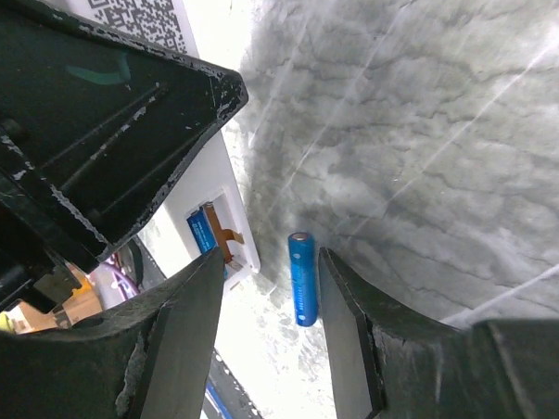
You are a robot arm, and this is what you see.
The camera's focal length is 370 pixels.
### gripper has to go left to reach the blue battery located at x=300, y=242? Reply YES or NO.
NO

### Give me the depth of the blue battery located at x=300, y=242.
The depth is 6.0 inches.

